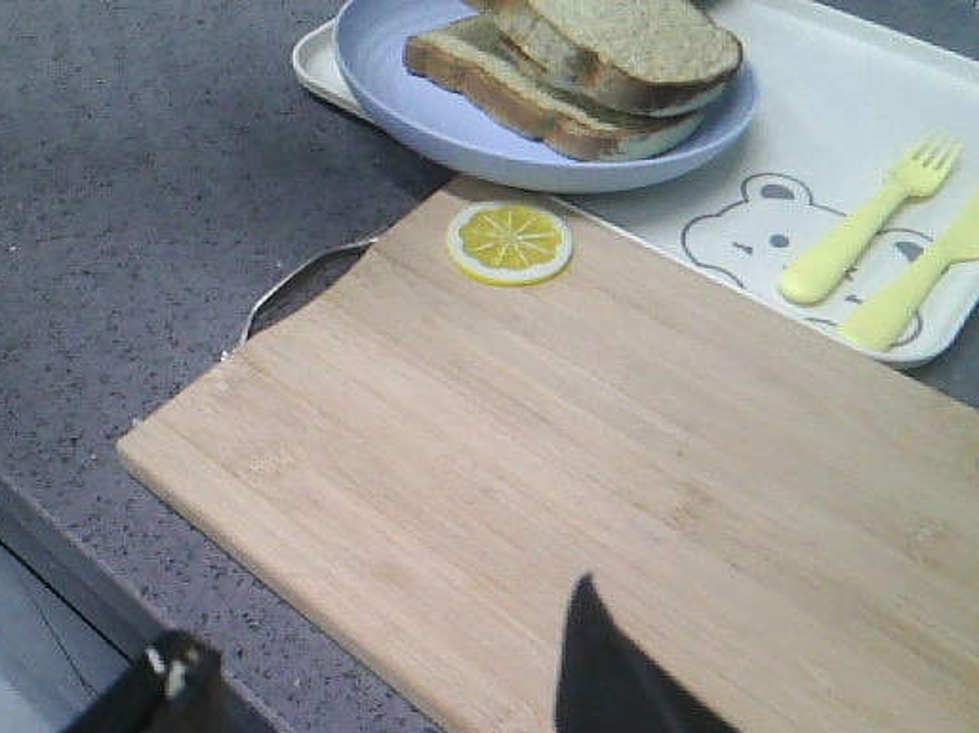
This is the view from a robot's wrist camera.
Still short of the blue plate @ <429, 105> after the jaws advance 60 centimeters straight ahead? No
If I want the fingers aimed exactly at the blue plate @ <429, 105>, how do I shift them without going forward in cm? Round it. I'd say 3 centimeters to the right and 6 centimeters up.
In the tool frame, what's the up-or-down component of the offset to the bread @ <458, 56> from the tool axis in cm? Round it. 8 centimeters up in the tool frame.
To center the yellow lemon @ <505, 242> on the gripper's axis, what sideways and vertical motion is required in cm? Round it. Shift 6 centimeters to the right and 0 centimeters up.
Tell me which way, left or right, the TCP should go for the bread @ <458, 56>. Right!
